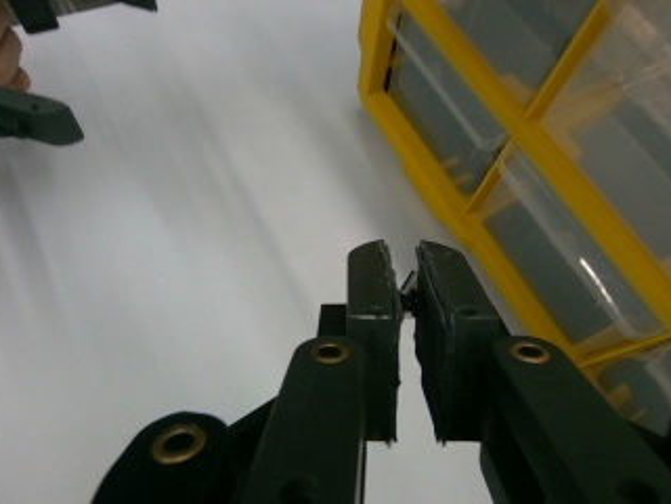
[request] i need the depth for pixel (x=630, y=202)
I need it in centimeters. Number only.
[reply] 19.5
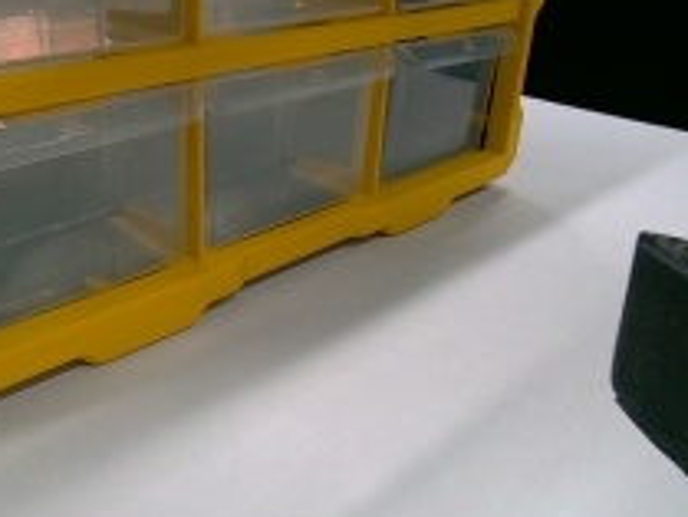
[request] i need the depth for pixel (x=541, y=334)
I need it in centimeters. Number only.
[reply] 33.4
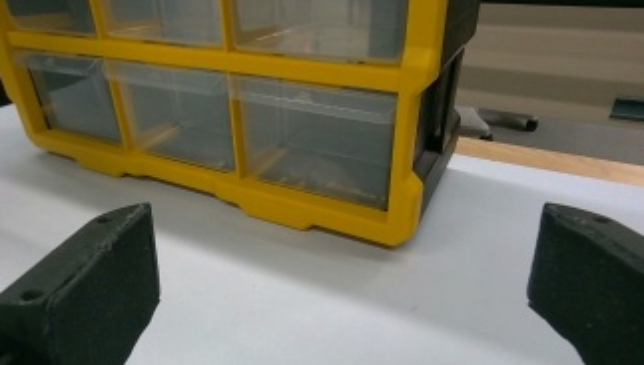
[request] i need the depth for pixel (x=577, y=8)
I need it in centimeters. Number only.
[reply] 117.1
